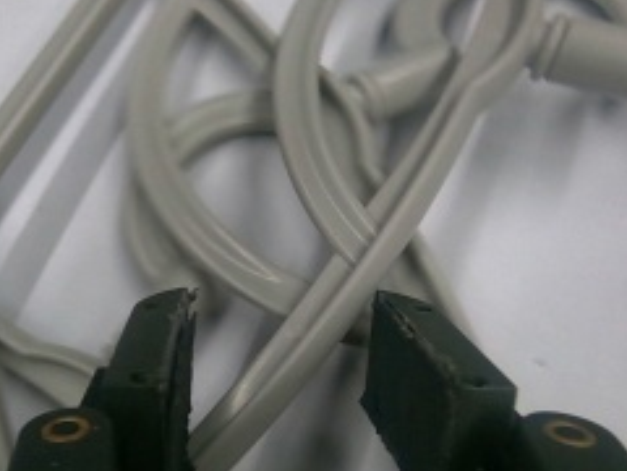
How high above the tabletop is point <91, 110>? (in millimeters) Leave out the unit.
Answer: 0
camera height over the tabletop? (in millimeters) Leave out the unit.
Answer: 128
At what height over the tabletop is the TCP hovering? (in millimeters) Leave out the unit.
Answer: 18
